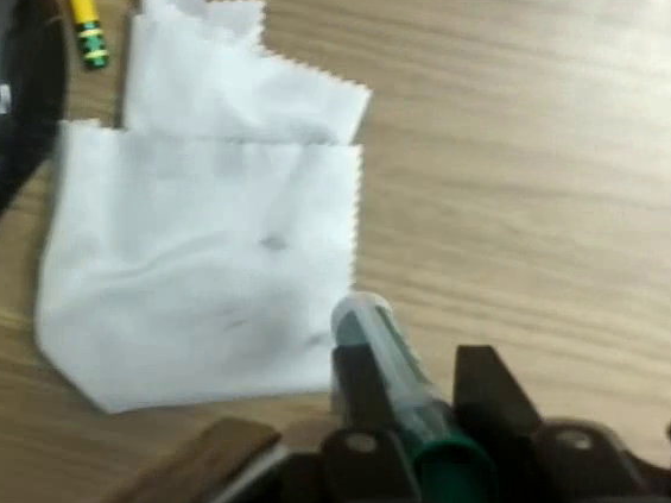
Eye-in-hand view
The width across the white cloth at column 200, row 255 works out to 100 mm.
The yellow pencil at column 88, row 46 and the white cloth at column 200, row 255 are 76 mm apart.
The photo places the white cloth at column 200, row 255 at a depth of 291 mm.
